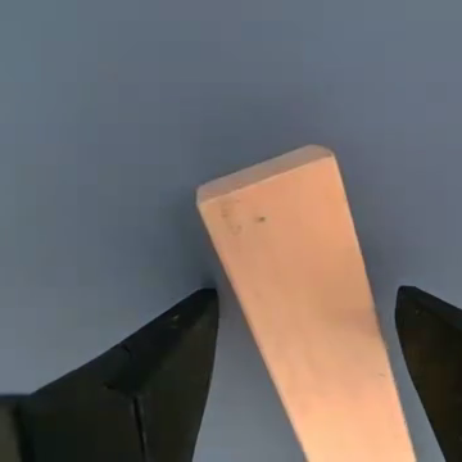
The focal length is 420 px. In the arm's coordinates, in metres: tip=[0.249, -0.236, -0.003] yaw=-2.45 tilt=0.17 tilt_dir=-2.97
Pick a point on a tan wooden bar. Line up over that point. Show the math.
Tan wooden bar: at (293, 302)
Where the gripper would land: (303, 307)
Offset right in the picture ≈ -0.007 m
Offset up in the picture ≈ 0.016 m
Picture right, in the arm's axes = (cos(yaw), sin(yaw)) = (cos(-2.45), sin(-2.45)) = (-0.770, -0.638)
Picture up, in the arm's axes = (-sin(yaw), cos(yaw)) = (0.638, -0.770)
Move = offset right × picture right + offset up × picture up = -0.007 × (-0.770, -0.638) + 0.016 × (0.638, -0.770) = (0.016, -0.008) m
Target = tip + move = (0.249, -0.236) + (0.016, -0.008) = (0.265, -0.244) m
Distance to move = √(0.016² + (-0.008)²) = 0.018 m
Lined up to begin with (within 0.02 m)? 0.018 < 0.02, so yes
